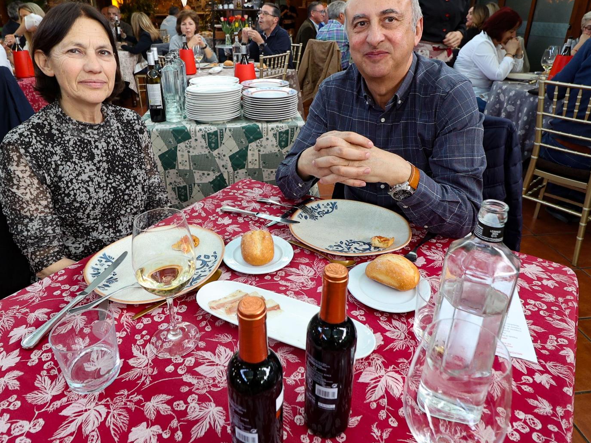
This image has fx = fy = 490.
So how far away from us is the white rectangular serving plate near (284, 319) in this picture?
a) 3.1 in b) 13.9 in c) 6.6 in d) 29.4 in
d)
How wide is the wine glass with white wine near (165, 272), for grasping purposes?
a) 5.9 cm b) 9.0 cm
b)
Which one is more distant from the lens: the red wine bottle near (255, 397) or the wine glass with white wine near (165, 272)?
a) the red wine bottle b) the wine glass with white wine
b)
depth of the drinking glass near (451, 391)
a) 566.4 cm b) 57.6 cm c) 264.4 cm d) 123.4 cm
b)
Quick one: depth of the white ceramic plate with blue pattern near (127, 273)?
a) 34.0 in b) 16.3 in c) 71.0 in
a)
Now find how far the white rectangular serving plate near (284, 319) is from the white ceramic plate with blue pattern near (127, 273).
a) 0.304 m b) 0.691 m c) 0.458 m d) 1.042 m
a)
